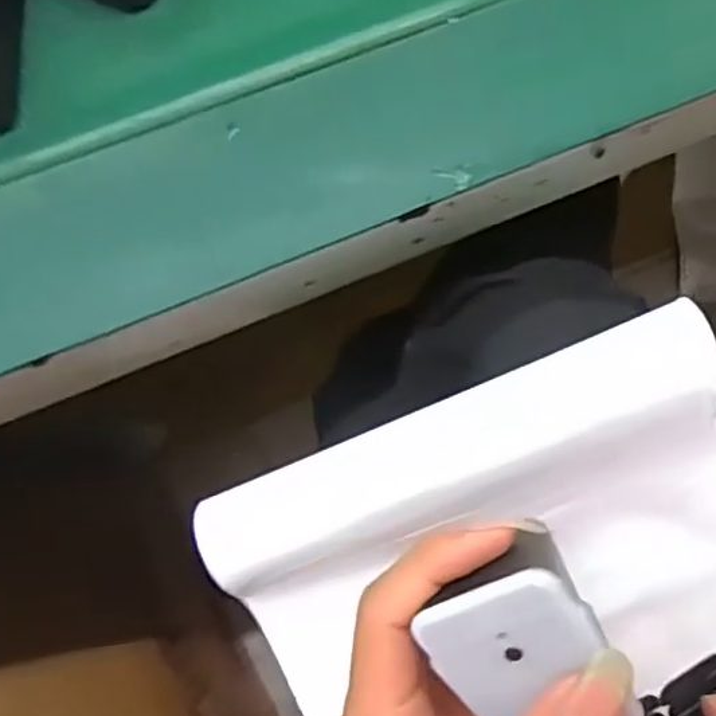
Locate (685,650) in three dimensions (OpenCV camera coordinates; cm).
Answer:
(12.8, 11.5, 26.9)

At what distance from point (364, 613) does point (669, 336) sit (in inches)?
4.87

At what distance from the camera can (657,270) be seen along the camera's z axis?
957 millimetres

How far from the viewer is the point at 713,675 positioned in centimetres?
27.2

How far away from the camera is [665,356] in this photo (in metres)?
0.229

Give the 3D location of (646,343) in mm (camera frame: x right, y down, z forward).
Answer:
(92, -3, 231)

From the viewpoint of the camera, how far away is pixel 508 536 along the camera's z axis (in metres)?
0.203

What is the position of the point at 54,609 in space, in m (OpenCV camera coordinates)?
(-0.227, 0.204, 0.636)

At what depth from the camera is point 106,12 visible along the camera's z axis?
11.04 inches

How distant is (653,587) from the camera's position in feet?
0.866

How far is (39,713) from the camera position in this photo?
59.1 centimetres

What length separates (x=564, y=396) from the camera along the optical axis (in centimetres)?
23.5

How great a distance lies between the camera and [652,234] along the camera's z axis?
96.1 centimetres
